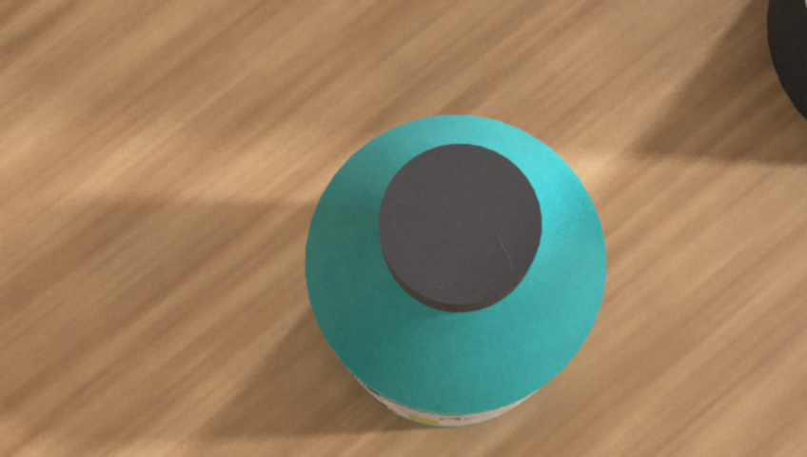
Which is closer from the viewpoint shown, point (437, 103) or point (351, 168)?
point (351, 168)

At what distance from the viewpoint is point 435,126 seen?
28.8 centimetres

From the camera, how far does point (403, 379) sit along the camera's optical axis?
27.7 cm

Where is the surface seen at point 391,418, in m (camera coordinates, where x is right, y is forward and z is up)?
(-0.003, 0.386, -0.055)

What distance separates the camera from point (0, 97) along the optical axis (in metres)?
0.405

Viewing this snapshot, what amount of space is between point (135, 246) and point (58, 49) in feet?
0.217

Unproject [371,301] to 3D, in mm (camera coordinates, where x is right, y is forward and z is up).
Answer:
(-6, 269, -15)

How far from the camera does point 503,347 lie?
26.9cm

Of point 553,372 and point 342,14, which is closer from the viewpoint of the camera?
point 553,372

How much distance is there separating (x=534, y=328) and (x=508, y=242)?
3.4cm

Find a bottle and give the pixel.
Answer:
(455,268)

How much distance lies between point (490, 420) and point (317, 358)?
5.4 cm

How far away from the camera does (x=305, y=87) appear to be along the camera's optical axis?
0.404 m

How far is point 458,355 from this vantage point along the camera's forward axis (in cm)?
26.8

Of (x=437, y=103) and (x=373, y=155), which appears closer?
(x=373, y=155)

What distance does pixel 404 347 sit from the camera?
0.270m

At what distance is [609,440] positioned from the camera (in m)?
0.383

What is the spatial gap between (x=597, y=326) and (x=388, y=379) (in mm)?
125
